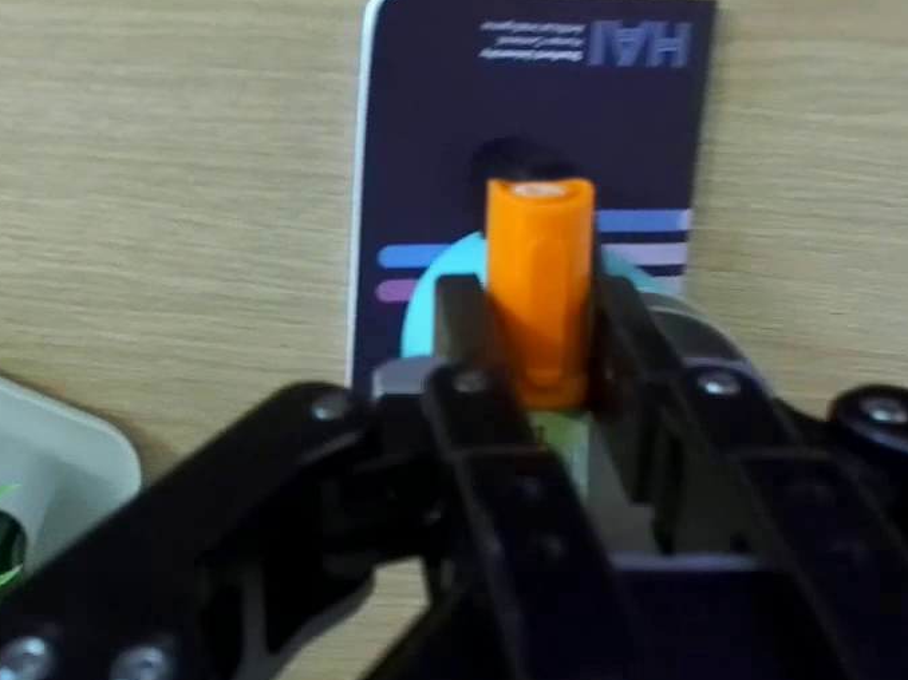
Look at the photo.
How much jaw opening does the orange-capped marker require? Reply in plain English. Something like 0.016m.
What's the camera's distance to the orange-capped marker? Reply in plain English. It's 0.156m away.
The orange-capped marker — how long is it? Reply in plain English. I make the orange-capped marker about 0.037m.
